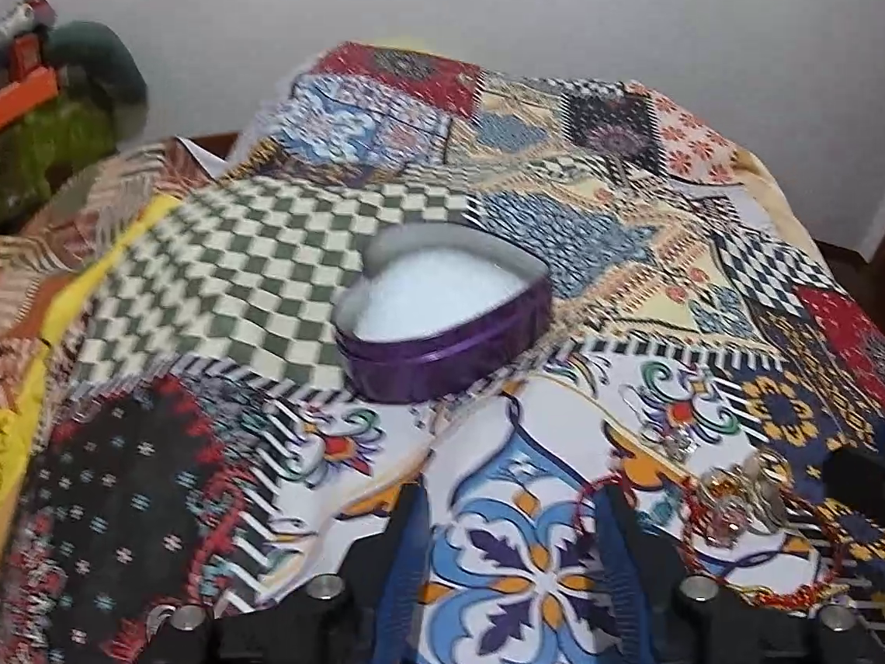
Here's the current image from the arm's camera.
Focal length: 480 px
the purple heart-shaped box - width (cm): 9.8
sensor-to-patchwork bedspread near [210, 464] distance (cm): 15.3
